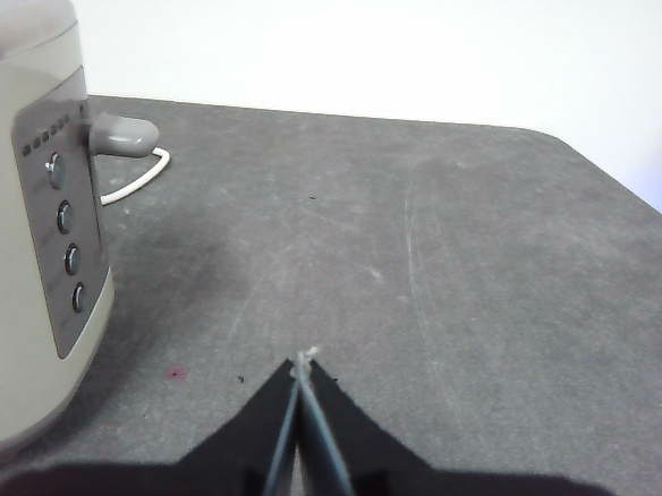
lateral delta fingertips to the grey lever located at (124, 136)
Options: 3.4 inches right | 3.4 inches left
3.4 inches left
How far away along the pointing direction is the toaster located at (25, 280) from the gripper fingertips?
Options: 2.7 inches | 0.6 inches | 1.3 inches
2.7 inches
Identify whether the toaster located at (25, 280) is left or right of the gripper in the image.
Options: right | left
left
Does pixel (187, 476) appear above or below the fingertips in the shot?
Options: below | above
below
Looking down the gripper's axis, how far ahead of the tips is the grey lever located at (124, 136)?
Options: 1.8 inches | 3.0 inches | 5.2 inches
5.2 inches
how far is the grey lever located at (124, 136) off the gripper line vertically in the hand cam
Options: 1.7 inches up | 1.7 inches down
1.7 inches up
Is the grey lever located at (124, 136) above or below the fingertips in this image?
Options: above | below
above
